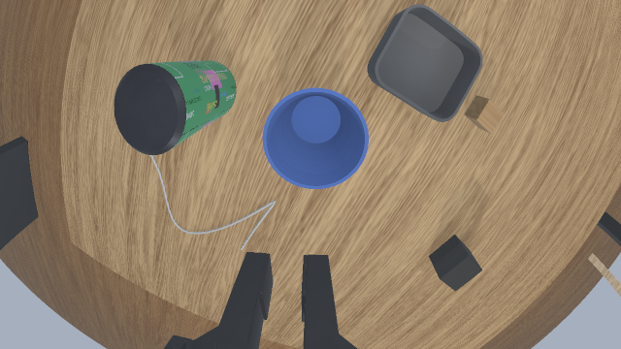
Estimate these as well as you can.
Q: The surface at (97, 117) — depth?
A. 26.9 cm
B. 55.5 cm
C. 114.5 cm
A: A
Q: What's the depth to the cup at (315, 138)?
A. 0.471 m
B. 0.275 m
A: B
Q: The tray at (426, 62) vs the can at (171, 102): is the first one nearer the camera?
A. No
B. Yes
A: A
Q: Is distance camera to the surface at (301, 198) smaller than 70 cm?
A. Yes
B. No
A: A
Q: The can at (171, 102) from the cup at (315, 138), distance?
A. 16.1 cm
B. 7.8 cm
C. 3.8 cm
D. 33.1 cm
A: A
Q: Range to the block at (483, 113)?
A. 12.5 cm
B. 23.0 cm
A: B
